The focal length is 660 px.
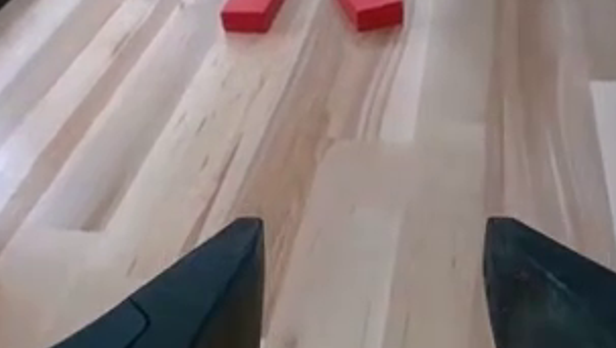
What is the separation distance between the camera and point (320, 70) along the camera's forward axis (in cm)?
37.9

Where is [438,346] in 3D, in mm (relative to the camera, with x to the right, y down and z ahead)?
(47, 62, 241)

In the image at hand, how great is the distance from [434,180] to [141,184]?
0.141m

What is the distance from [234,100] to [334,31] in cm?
8.5

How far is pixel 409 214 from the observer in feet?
0.951

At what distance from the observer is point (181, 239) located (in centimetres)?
29.6

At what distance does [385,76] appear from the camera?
1.205 feet

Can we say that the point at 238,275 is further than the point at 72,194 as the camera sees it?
No

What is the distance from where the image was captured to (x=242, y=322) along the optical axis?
0.285 feet

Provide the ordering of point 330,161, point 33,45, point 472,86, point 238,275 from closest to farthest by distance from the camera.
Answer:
1. point 238,275
2. point 330,161
3. point 472,86
4. point 33,45

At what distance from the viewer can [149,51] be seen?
417mm

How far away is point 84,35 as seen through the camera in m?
0.442

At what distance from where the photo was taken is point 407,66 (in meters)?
0.371

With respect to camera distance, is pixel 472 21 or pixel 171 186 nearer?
pixel 171 186

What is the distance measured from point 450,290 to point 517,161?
8.1cm

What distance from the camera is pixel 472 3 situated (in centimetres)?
41.4

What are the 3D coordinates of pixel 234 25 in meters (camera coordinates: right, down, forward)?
(-0.047, -0.095, 0.420)

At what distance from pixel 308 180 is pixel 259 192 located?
24 millimetres

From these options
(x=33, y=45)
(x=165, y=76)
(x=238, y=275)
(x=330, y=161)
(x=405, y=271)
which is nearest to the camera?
(x=238, y=275)

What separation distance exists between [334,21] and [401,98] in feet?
0.311

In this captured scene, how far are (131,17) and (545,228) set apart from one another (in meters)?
0.315

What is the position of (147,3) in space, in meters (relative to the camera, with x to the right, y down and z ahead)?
(-0.115, -0.122, 0.467)

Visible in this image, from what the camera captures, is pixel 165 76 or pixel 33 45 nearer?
pixel 165 76
